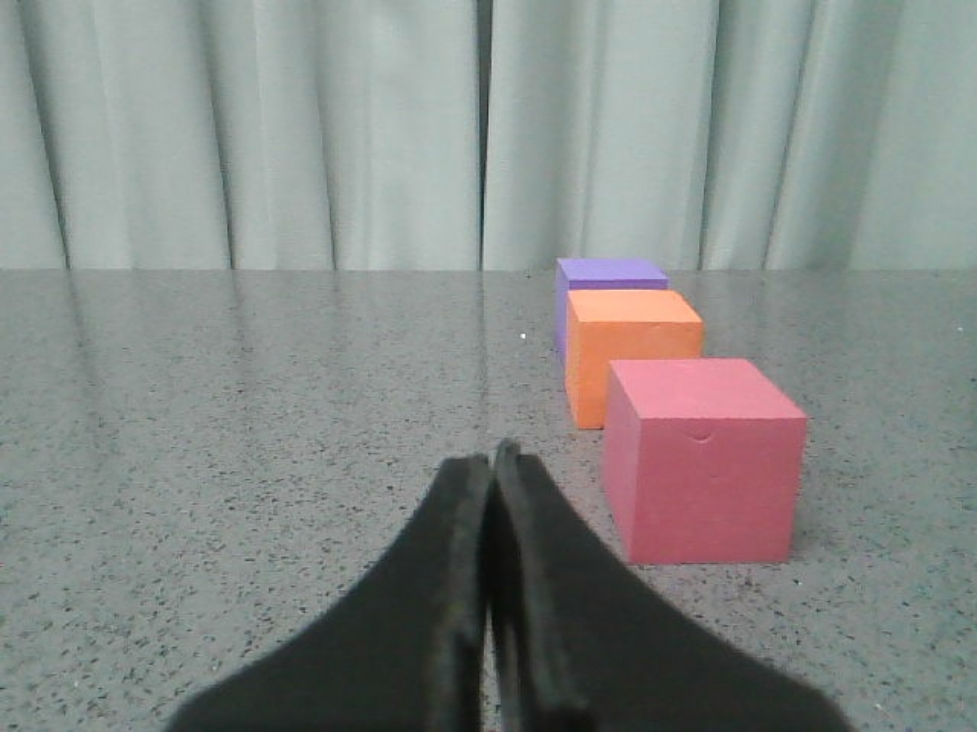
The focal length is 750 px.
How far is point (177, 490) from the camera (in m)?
0.335
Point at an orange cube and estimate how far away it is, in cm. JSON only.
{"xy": [612, 324], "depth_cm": 37.3}
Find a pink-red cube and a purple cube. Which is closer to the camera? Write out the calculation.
Pink-red cube: pixel (704, 438), depth ≈ 26.6 cm
Purple cube: pixel (574, 273), depth ≈ 46.6 cm
Compare the depths: 26.6 < 46.6
Closer: pink-red cube
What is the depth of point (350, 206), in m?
0.718
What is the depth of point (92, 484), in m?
0.339
